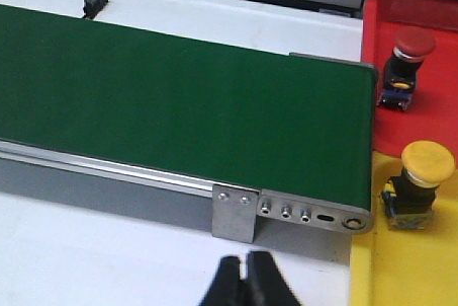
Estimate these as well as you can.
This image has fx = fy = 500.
In reality, the yellow button at pixel (427, 165) is 3.6 cm wide.
